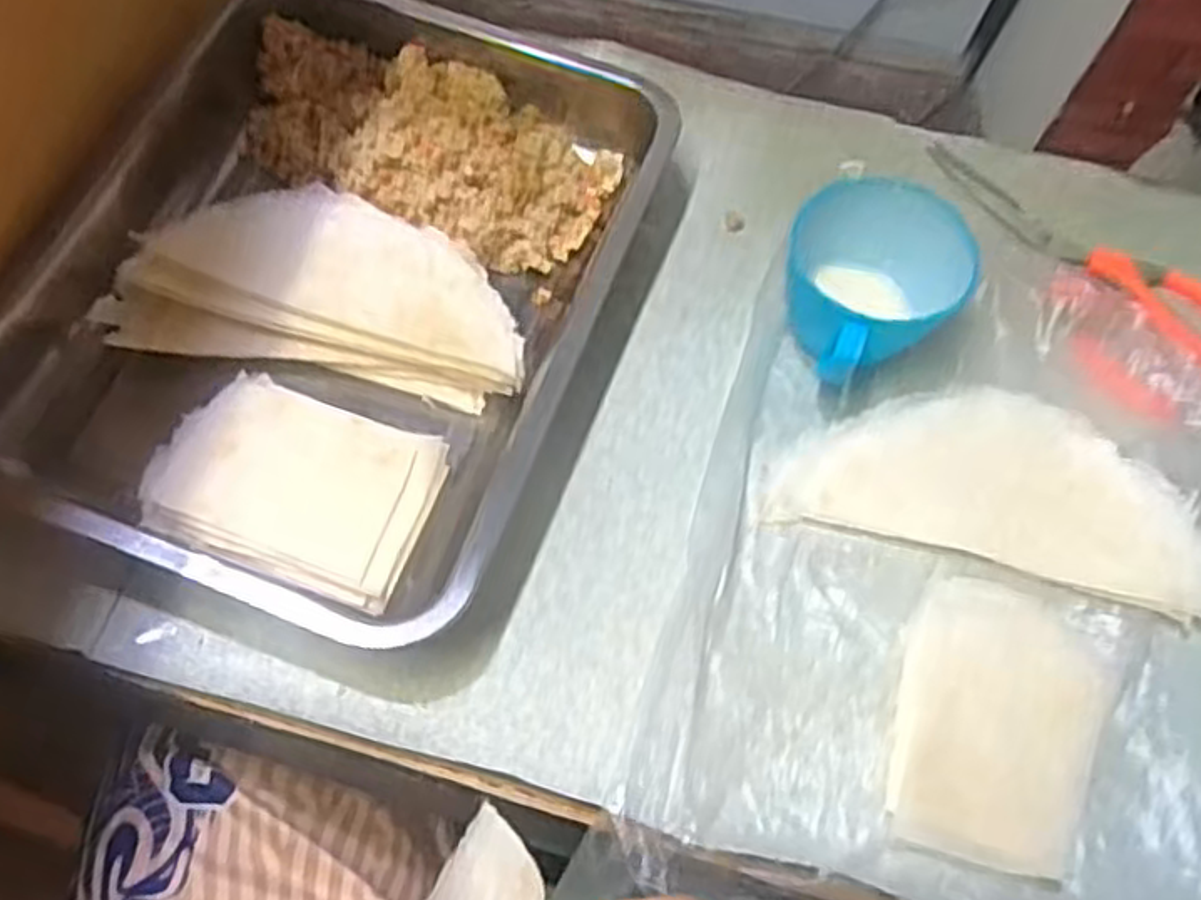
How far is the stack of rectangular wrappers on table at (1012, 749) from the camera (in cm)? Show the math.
Opposite edges: (1024, 593), (959, 860)
True size ≈ 11.8 cm
Apparent size = √((1024 − 959)² + (860 − 593)²) = 275 px
Focal length ≈ 1020 px
Depth = focal length × true size / apparent size = 1020 × 11.8 / 275 = 43.8 cm
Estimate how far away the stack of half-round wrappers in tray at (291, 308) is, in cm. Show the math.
Opposite edges: (117, 270), (523, 347)
True size ≈ 20.6 cm
Apparent size = √((523 − 117)² + (347 − 270)²) = 413 px
Depth = focal length × true size / apparent size = 1020 × 20.6 / 413 = 50.9 cm
